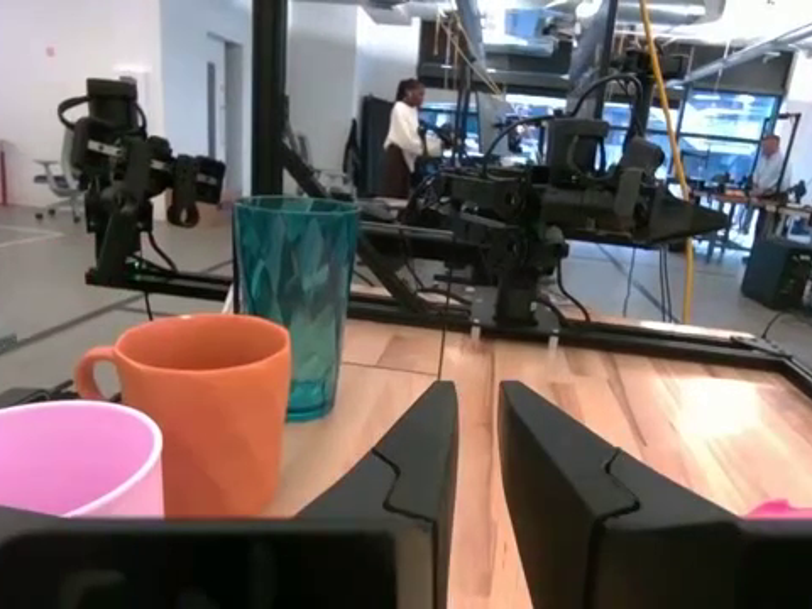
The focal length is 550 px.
Operator: What is the full left/right, up/down, forward/back move of the jaws toward the lilac mug located at [32, 474]?
Robot: Left by 6.8 in, down by 3.3 in, forward by 3.4 in
Operator: How far from the tips of my gripper is the tumbler?
Robot: 11.5 in
Operator: Where's the orange mug located at [208, 406] relative to the claw, left or right?
Robot: Left
